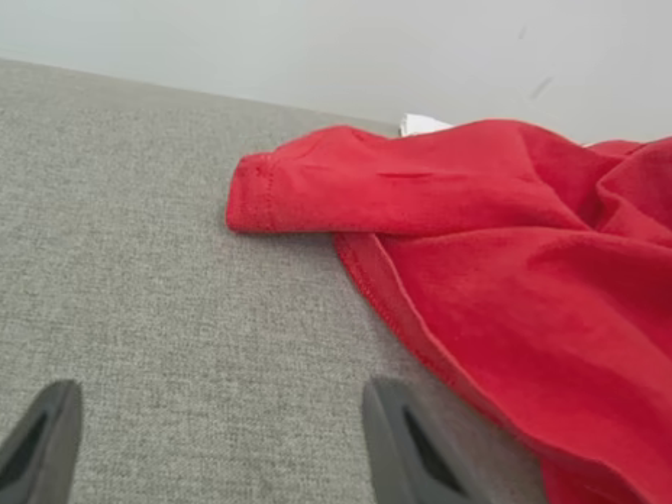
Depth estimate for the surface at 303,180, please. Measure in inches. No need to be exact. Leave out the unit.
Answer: 9
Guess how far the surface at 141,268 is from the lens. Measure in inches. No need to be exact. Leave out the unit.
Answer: 8
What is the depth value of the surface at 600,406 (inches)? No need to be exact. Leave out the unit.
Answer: 8
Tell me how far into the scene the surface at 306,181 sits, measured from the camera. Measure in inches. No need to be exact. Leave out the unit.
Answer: 9
